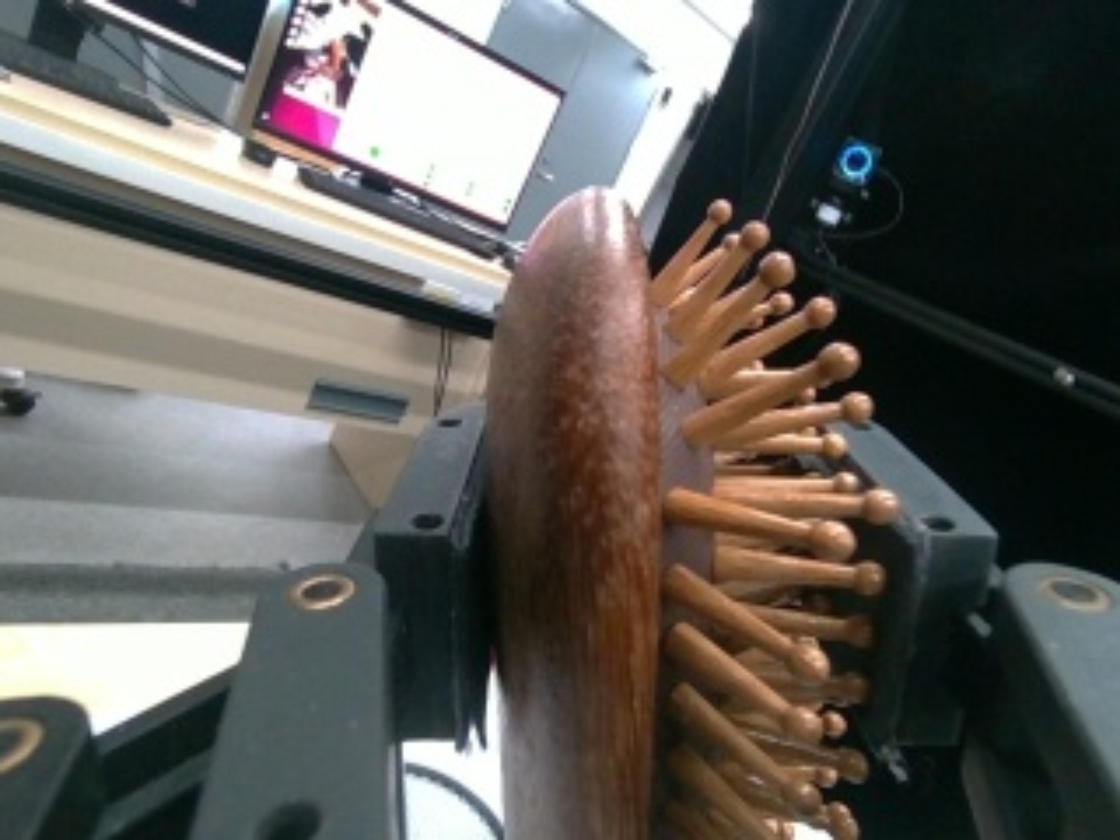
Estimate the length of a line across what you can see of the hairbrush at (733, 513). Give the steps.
Real size: about 4.5 cm
Edge pixels: (490, 511), (896, 516)
Apparent size = sqrt((896 - 490)^2 + (516 - 511)^2) = 406 px
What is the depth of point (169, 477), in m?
1.719
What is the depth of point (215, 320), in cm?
134.4
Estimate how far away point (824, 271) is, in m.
1.440
